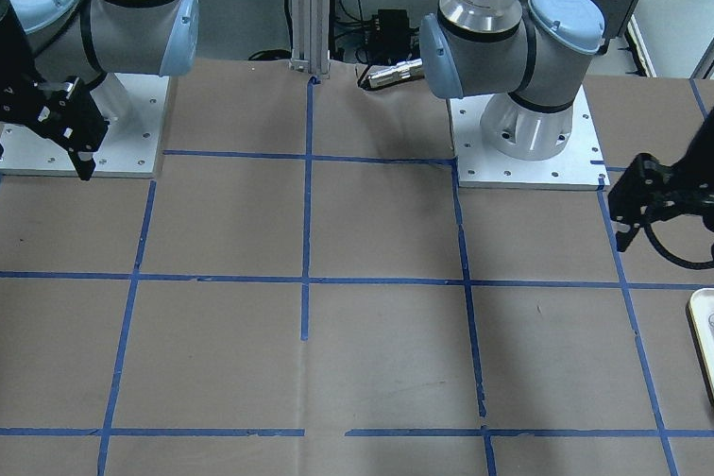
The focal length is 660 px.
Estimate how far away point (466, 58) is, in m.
0.915
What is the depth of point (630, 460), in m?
0.857
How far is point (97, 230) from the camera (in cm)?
99.6
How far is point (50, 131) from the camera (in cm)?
55.3
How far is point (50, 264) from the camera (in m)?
0.960
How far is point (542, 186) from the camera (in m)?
1.083
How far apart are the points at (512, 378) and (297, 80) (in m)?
0.654
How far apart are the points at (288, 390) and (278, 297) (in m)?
0.151
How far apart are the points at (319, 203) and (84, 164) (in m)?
0.484
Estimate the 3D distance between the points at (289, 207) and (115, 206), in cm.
27.0
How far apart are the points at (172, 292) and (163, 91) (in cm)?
40.9
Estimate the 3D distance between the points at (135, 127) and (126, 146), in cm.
4.2
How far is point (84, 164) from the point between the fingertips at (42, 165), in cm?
5.7
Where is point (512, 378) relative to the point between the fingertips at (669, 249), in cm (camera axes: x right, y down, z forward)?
-8.4, 14.1, 27.7
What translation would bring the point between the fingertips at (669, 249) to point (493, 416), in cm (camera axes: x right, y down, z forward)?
-11.7, 18.9, 24.4
